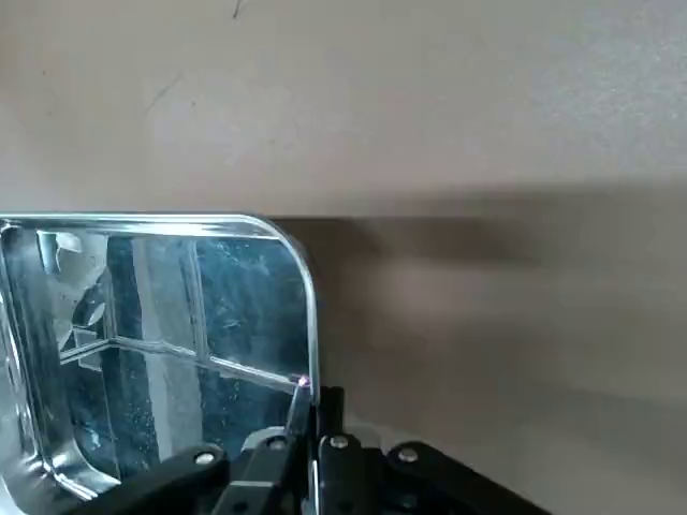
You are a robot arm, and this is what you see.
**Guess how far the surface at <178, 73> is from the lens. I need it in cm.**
It's 23.4 cm away.

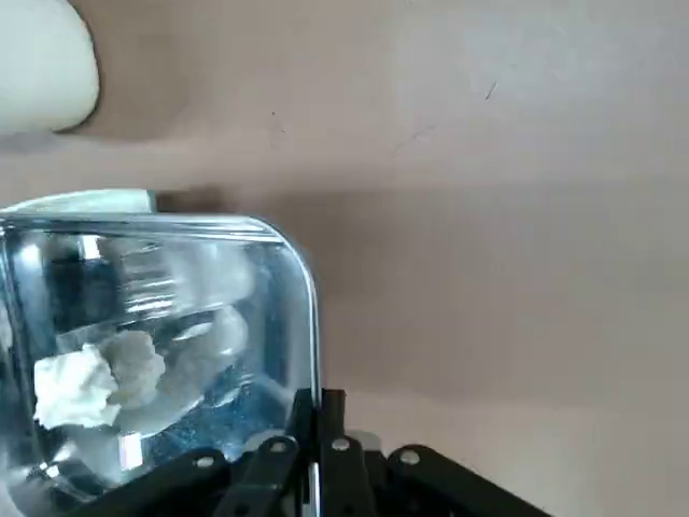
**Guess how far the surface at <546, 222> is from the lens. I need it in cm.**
It's 37.8 cm away.

